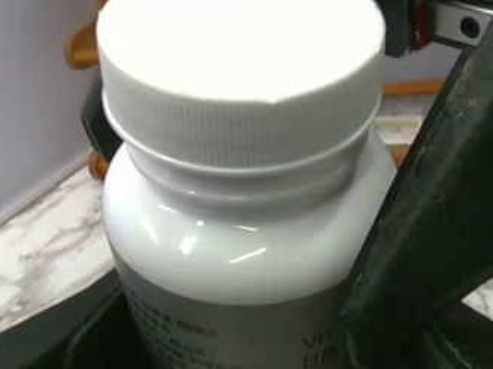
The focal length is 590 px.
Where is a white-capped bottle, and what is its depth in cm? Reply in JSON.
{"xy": [251, 171], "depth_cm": 7.2}
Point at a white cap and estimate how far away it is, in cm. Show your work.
Location: (241, 64)
Opposite edges: (100, 64), (381, 64)
Span in the image = 381 − 100 = 281 px
Actual span ≈ 3.5 cm
Distance = focal length × actual span ÷ span in the image = 590 × 3.5 ÷ 281 = 7.3 cm
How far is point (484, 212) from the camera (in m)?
0.088
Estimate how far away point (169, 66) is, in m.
0.069
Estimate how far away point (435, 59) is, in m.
0.767
